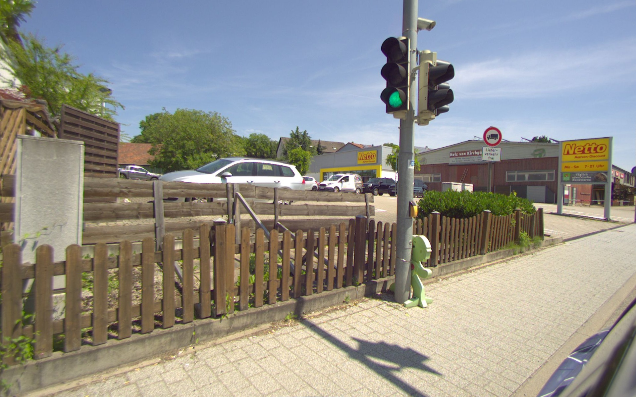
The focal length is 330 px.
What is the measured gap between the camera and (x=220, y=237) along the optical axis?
4.97 metres

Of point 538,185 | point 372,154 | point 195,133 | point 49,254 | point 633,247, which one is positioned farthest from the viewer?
point 195,133

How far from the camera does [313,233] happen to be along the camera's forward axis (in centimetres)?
614

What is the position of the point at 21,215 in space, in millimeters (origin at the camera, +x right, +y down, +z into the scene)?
(-2025, 139, 2276)

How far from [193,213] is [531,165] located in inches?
1747

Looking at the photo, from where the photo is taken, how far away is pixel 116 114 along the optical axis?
15.2m

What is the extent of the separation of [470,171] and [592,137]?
25398mm

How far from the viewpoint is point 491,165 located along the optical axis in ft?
140

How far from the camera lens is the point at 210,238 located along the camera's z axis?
488 cm

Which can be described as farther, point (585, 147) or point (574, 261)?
point (585, 147)

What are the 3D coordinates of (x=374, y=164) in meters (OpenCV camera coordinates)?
(9.14, -4.40, 49.28)

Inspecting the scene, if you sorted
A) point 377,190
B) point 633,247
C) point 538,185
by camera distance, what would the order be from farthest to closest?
point 538,185, point 377,190, point 633,247

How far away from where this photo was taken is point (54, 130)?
581cm

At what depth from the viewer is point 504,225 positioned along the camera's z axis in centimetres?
701

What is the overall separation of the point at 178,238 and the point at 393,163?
22406mm

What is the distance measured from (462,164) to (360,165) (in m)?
14.6

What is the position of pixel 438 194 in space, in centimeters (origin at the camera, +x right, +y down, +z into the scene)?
(319, -1, 839)

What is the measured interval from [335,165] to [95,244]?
2079 inches

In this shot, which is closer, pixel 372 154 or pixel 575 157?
pixel 575 157

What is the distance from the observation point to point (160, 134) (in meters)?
68.1

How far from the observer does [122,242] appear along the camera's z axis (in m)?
4.21

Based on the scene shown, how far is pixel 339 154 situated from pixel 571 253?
48367 mm

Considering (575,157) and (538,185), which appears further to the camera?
(538,185)
